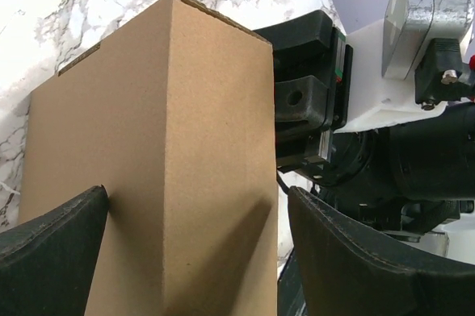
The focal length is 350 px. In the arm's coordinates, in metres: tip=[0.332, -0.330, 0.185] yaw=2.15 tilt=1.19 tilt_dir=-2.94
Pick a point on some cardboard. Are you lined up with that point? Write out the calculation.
Cardboard: pixel (152, 115)
Where the gripper would land if it went straight down: (197, 194)
Offset right in the picture ≈ -0.028 m
Offset up in the picture ≈ 0.028 m
Picture right, in the arm's axes = (cos(yaw), sin(yaw)) = (cos(2.15), sin(2.15)) = (-0.547, 0.837)
Picture up, in the arm's axes = (-sin(yaw), cos(yaw)) = (-0.837, -0.547)
Move = offset right * picture right + offset up * picture up = -0.028 * (-0.547, 0.837) + 0.028 * (-0.837, -0.547) = (-0.008, -0.039) m
Target = tip + move = (0.332, -0.330) + (-0.008, -0.039) = (0.324, -0.369) m
Distance to move = sqrt((-0.008)^2 + (-0.039)^2) = 0.040 m
Lined up (within 0.02 m)? 0.040 >= 0.02, so no
